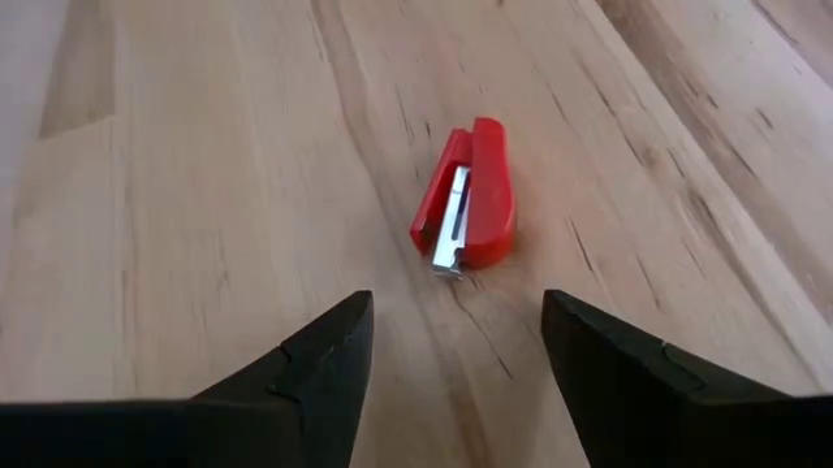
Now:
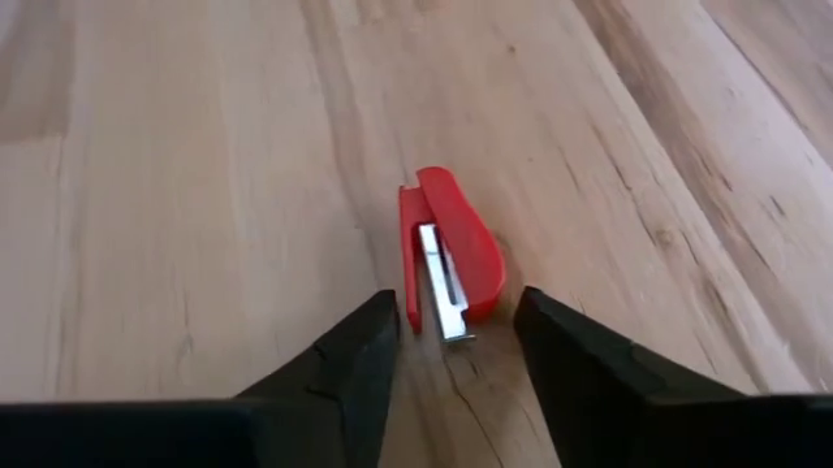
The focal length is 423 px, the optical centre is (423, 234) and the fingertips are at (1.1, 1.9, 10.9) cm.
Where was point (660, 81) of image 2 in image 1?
[644, 12]
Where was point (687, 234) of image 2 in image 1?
[674, 152]
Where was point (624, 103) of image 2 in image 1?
[608, 36]
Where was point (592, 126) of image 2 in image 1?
[578, 61]
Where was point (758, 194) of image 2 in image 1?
[744, 109]
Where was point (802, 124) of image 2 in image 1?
[790, 37]
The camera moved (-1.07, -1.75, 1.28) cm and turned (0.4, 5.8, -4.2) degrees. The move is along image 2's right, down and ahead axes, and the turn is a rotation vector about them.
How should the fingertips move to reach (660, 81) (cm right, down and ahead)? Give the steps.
Match in image 1: (644, 12)
Lens distortion: small
Corrected for the turn = (644, 12) rotated by (-0.4, -5.8, 4.2) degrees = (606, 40)
Shift in x = 606 - 660 = -54 px
Pixels from centre = 606 - 423 = 183 px
Depth = (focal length · move right - pixels from centre · move ahead) / shift = (423 · (-1.07) - 183 · 1.28) / (-54) = (-452.61 - 234.24) / (-54) = -686.85 / (-54) = 12.7 cm
Right of the camera = (x - centre x) · depth / focal length = (660 - 423) · 12.7 / 423 = 7.1 cm
Down from the camera = (y - centre y) · depth / focal length = (81 - 234) · 12.7 / 423 = -4.6 cm
Offset = (right, down, depth) - fingertips = (7.1, -4.6, 12.7) - (1.1, 1.9, 10.9) = (6.0, -6.5, 1.8) cm
Would closing now pinch that exact spot? no
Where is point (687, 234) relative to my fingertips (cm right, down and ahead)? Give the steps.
Match in image 1: (674, 152)
Lens distortion: small
Corrected for the turn = (674, 152) rotated by (-0.4, -5.8, 4.2) degrees = (624, 175)
Shift in x = 624 - 687 = -63 px
Pixels from centre = 624 - 423 = 201 px
Depth = (focal length · move right - pixels from centre · move ahead) / shift = (423 · (-1.07) - 201 · 1.28) / (-63) = (-452.61 - 257.28) / (-63) = -709.89 / (-63) = 11.3 cm
Right of the camera = (x - centre x) · depth / focal length = (687 - 423) · 11.3 / 423 = 7.1 cm
Down from the camera = (y - centre y) · depth / focal length = (234 - 234) · 11.3 / 423 = 0.0 cm
Offset = (right, down, depth) - fingertips = (7.1, 0.0, 11.3) - (1.1, 1.9, 10.9) = (6.0, -1.9, 0.4) cm
Would closing now pinch that exact spot? no
